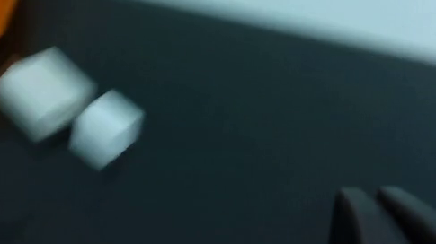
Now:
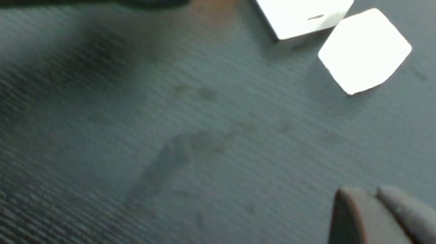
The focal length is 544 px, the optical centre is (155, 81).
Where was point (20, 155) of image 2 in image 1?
out of view
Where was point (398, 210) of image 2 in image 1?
on the gripper
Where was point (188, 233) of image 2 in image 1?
out of view
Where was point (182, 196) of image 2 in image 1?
out of view
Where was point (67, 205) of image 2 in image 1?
out of view
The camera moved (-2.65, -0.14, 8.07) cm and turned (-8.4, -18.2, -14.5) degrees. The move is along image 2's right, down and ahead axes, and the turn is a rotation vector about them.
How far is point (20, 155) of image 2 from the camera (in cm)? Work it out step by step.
Match in image 1: out of view, so can't triangulate
Estimated depth ≈ 28.0 cm
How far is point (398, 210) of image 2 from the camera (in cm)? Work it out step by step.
Match in image 1: it moves with the camera, so can't triangulate
Estimated depth ≈ 10.4 cm
